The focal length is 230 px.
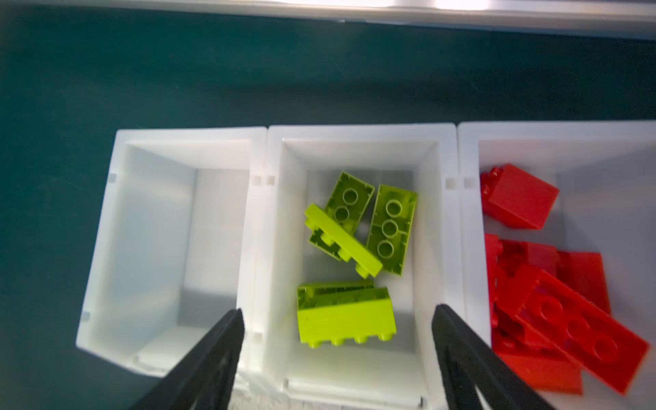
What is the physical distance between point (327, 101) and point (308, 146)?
0.10 metres

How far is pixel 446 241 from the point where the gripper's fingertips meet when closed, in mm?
77

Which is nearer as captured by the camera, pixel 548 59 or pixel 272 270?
pixel 272 270

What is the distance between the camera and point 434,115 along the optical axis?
0.22 meters

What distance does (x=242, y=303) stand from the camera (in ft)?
0.46

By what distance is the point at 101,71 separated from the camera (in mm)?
285

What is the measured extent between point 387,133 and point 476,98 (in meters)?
0.14

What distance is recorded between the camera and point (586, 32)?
0.20 meters

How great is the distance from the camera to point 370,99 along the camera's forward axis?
231 millimetres

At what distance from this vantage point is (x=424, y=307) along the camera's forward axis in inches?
6.40

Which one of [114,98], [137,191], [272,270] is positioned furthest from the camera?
[114,98]

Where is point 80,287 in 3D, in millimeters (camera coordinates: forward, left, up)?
(244, 262, -90)

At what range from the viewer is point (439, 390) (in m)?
0.13

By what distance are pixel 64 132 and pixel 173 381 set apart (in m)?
0.37

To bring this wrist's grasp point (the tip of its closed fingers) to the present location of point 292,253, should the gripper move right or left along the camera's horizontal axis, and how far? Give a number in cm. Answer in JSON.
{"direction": "left", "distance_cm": 3.2}

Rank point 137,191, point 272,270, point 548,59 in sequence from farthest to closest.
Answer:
1. point 548,59
2. point 137,191
3. point 272,270

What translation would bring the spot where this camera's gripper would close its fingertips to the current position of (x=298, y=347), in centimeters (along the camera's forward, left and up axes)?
(9.2, 2.8, -6.3)

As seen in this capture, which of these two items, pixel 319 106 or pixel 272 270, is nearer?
pixel 272 270

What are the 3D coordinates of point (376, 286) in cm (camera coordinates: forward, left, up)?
(20.0, -4.3, -7.2)

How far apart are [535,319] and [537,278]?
0.02 metres

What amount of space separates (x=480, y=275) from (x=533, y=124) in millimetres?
86

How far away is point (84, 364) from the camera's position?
0.23 meters

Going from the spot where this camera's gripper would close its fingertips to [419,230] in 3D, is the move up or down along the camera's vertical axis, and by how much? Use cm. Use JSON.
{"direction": "up", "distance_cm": 2.8}

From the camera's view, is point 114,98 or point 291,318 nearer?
point 291,318

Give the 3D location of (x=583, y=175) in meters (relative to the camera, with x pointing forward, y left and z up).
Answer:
(0.172, -0.193, 0.015)

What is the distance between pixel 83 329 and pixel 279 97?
9.16 inches

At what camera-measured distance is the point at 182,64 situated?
0.27 meters
